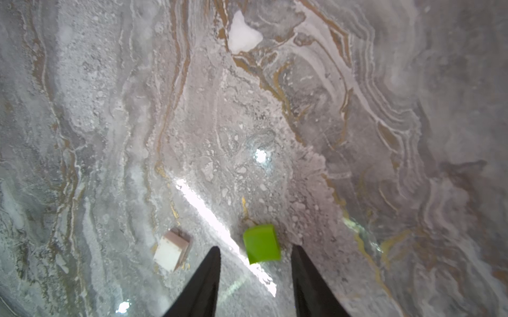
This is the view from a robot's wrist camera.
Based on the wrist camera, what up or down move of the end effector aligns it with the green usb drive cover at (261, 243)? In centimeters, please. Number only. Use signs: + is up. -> +0.3
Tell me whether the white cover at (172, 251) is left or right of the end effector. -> left
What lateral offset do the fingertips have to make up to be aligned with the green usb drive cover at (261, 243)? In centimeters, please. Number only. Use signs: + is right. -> +0.3
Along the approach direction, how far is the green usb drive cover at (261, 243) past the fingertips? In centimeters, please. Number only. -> 0.6
